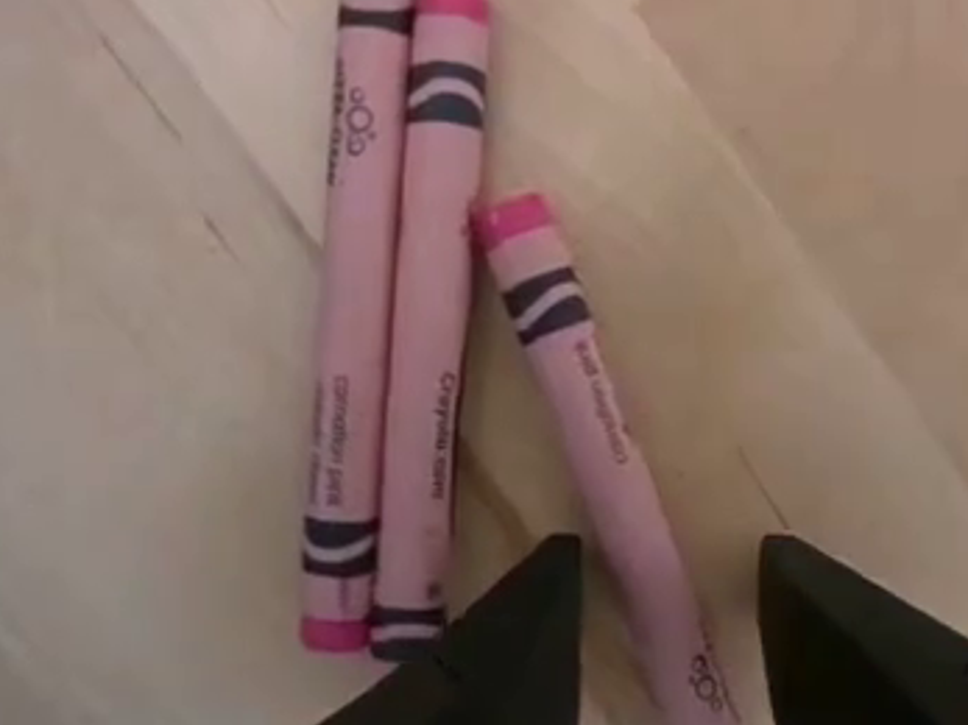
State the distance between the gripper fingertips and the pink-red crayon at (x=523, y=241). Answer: Roughly 4.3 centimeters
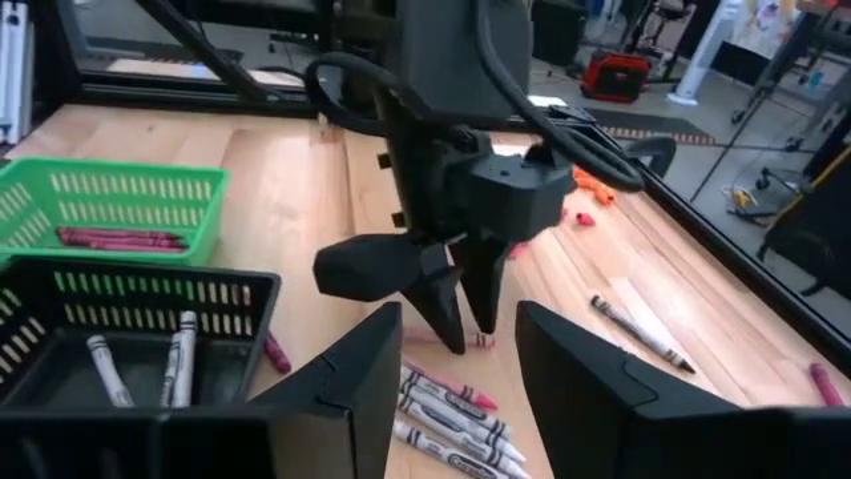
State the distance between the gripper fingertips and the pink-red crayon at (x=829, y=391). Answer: Roughly 38.4 centimeters
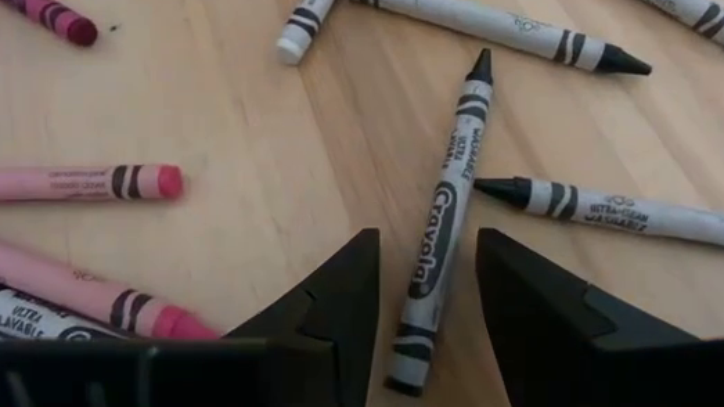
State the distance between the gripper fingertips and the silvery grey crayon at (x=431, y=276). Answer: Roughly 0.9 centimeters
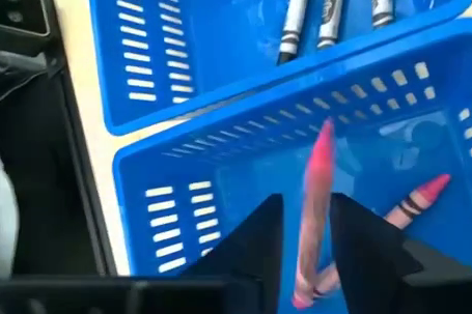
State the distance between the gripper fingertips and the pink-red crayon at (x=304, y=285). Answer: Roughly 5.4 centimeters
